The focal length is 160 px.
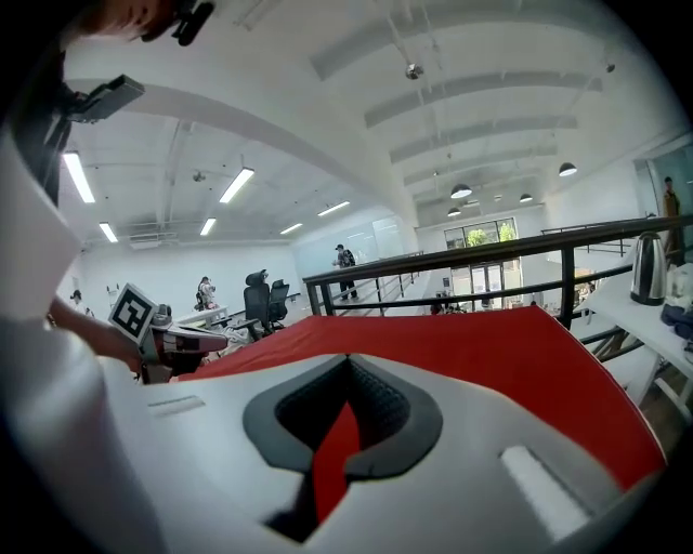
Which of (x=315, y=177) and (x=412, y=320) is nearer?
(x=412, y=320)

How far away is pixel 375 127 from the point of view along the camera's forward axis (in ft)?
8.71

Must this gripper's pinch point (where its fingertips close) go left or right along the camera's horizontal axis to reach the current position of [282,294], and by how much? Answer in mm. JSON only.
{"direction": "left", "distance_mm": 1384}

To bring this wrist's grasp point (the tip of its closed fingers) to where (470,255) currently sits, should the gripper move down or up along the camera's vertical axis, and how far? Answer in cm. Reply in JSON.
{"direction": "up", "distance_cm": 14.8}

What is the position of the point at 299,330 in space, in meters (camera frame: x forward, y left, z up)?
(0.838, 0.265, -0.291)

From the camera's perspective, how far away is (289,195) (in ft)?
16.71

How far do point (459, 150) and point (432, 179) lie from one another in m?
1.43

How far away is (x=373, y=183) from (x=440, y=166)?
3.54 metres

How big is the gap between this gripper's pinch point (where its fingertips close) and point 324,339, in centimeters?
62.3

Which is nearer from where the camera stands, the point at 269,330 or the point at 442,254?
the point at 442,254

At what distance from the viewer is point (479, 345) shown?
0.38 meters

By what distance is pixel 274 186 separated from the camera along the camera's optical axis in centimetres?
427.2

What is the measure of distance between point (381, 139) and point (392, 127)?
16.86 inches

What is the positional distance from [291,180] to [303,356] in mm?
4974

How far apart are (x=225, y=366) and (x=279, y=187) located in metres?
5.20

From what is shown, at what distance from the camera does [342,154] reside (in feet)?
5.79

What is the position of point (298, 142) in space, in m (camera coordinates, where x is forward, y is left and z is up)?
(1.165, 0.440, 1.173)

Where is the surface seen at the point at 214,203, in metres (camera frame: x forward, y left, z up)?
(3.986, 4.116, 2.235)

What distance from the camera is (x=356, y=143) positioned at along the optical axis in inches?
87.94

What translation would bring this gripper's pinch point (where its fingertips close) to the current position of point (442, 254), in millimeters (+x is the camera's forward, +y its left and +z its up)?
(618, -457, 157)

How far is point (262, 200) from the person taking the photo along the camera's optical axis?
487.4 centimetres

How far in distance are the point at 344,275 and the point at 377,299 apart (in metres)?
1.53

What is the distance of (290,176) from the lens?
3.99 metres

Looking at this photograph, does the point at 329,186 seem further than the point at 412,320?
Yes

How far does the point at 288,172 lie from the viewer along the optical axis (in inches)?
148.30

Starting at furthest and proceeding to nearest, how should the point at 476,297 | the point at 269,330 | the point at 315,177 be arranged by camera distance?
the point at 315,177, the point at 269,330, the point at 476,297

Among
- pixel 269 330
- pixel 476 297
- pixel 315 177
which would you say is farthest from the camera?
pixel 315 177
